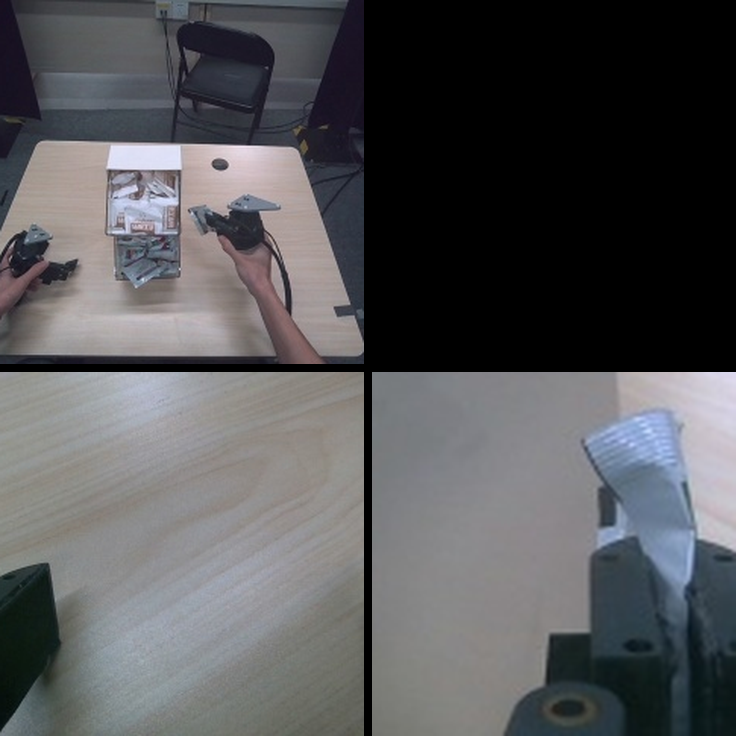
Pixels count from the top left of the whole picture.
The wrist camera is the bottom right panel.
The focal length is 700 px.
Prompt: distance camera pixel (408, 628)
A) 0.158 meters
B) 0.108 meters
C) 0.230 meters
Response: A)

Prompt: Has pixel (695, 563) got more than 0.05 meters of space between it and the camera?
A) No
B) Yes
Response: B)

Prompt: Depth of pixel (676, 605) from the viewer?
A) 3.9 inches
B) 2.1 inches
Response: A)

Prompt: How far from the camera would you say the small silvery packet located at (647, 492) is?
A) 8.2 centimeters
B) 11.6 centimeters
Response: B)

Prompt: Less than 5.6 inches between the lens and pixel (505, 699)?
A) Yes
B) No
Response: B)

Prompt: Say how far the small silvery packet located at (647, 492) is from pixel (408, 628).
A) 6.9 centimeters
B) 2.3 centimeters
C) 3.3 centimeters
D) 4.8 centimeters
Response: A)

